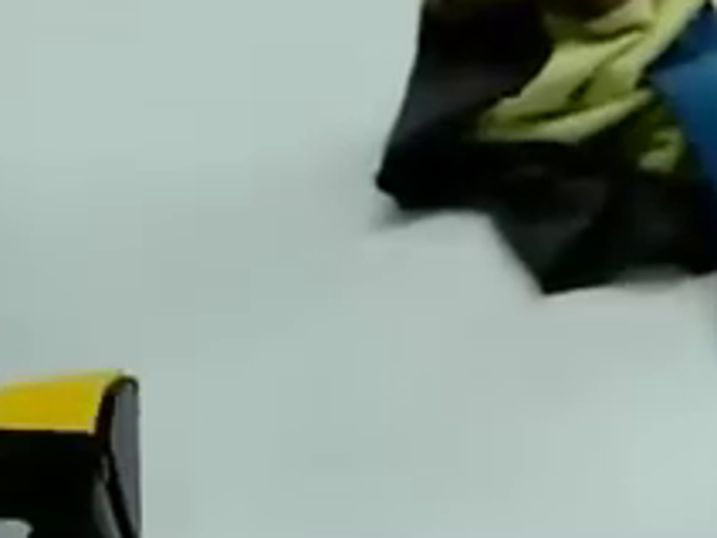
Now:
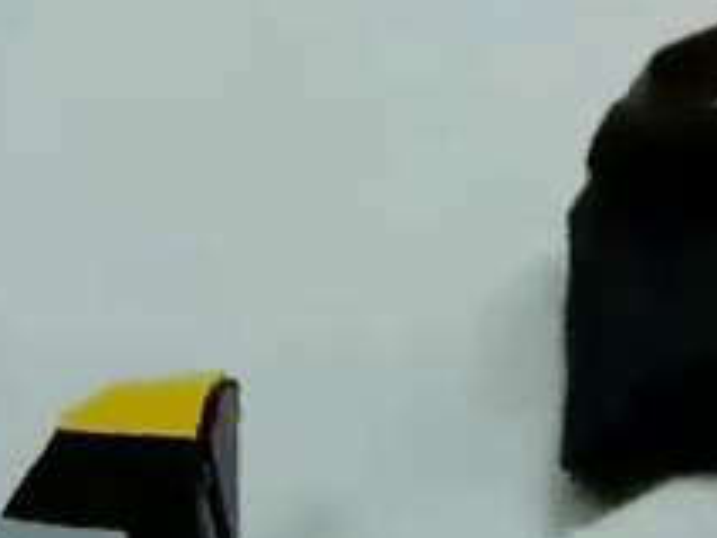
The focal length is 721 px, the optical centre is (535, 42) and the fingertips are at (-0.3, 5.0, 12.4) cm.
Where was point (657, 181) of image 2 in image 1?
[446, 44]
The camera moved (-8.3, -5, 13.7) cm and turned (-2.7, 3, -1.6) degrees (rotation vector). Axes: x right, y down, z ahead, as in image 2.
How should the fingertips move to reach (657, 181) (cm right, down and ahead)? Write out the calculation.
In image 1: (446, 44)
Lens distortion: small
With the camera's turn undone = (446, 44) rotated by (2.7, -3, 1.6) degrees = (408, 7)
Disparity in x = 408 - 657 = -249 px
Pixels from centre = 408 - 535 = -127 px
Depth = (focal length * move right - pixels from centre * move ahead) / disparity = (721 * (-8.3) - (-127) * 13.7) / (-249) = (-5984.3 - (-1739.9)) / (-249) = -4244.4 / (-249) = 17.0 cm
Right of the camera = (x - centre x) * depth / focal length = (657 - 535) * 17.0 / 721 = 2.9 cm
Down from the camera = (y - centre y) * depth / focal length = (181 - 42) * 17.0 / 721 = 3.3 cm
Offset = (right, down, depth) - fingertips = (2.9, 3.3, 17.0) - (-0.3, 5.0, 12.4) = (3.2, -1.7, 4.6) cm
Between the fingers? no
